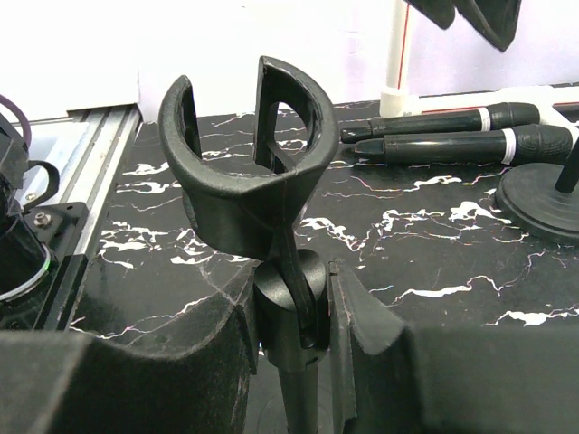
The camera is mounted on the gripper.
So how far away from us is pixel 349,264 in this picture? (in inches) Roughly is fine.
It's about 13 inches away.

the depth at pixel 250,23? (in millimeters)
The camera is 519 millimeters from pixel 250,23.

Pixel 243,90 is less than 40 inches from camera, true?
Yes.

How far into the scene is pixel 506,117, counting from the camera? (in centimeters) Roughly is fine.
44 centimeters, roughly.

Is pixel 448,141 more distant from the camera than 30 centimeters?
Yes.

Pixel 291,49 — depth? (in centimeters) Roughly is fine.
The camera is 54 centimeters from pixel 291,49.

